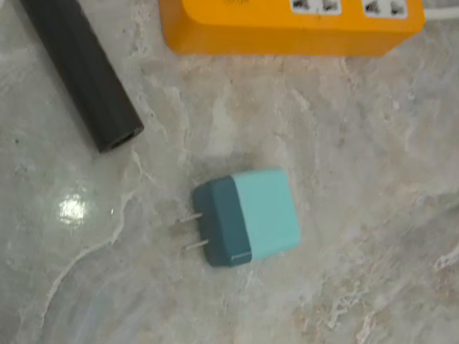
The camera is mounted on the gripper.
Estimate the teal adapter's real width, not how big it looks in the image. (in inches) A rough figure will do.
2 inches
